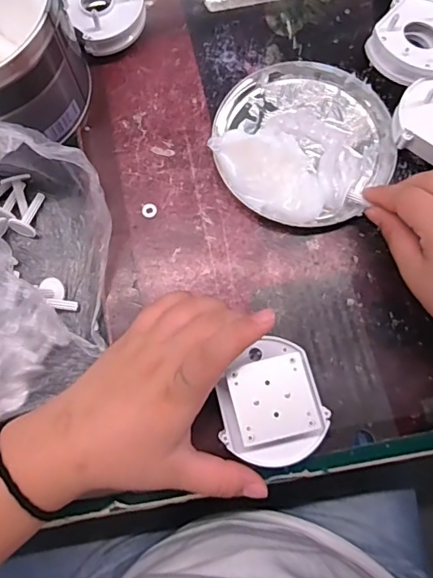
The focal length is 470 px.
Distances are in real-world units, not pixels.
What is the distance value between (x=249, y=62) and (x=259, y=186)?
11.5cm

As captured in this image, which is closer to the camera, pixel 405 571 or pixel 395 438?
pixel 395 438

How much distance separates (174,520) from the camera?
18.54 inches

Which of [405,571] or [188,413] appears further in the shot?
[405,571]

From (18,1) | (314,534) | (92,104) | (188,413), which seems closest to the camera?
(188,413)

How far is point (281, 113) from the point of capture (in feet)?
1.151

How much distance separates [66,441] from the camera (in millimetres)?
254

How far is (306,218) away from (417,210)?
0.236ft

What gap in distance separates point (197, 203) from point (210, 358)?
0.131m

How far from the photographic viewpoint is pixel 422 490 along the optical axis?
0.889 meters

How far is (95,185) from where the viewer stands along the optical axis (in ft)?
0.949

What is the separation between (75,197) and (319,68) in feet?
0.691

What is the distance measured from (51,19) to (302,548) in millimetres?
425

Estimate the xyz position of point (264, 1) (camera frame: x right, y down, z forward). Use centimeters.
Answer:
(4.1, -24.1, 37.0)

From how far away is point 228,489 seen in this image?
273mm

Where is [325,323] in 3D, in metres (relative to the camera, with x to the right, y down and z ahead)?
(0.072, 0.021, 0.324)

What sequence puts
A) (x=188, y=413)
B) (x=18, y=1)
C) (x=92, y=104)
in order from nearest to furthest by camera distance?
1. (x=188, y=413)
2. (x=18, y=1)
3. (x=92, y=104)

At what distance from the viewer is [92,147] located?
34.0 cm

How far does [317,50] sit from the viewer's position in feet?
1.185

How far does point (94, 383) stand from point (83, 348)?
38 mm

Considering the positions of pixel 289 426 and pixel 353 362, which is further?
pixel 353 362

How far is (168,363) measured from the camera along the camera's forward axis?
26.3cm

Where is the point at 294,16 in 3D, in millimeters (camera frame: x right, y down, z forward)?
(65, -224, 367)
